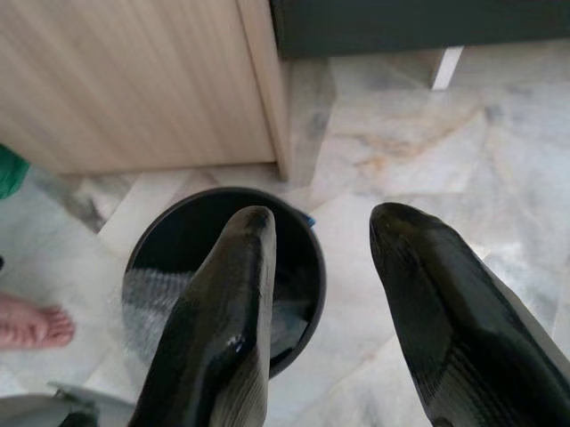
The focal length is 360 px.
nearer to lens (the surface at (224, 147) / the bin at (178, 208)):
the bin at (178, 208)
the surface at (515, 60) depth estimate:
925 mm
depth of the surface at (260, 77):
568 mm
the surface at (109, 45) camera range:
514 mm
